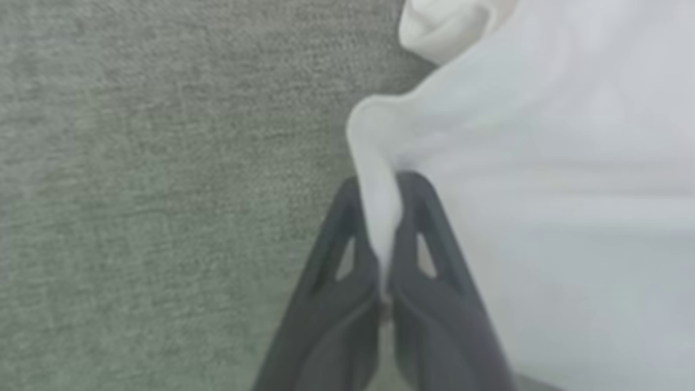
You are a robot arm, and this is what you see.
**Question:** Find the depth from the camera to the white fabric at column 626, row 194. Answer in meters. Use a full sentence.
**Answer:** As far as I can tell, the white fabric at column 626, row 194 is 0.122 m from the camera.

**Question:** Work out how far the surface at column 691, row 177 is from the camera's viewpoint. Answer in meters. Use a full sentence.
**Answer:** The depth at the surface at column 691, row 177 is 0.124 m.

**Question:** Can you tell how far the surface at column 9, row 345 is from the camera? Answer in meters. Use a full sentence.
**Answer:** Looking through the camera, the surface at column 9, row 345 is about 0.122 m away.

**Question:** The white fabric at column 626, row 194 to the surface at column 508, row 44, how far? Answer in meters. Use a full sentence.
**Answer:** The segment joining the white fabric at column 626, row 194 and the surface at column 508, row 44 has a length of 0.039 m.

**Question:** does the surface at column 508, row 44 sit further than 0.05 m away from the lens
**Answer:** yes

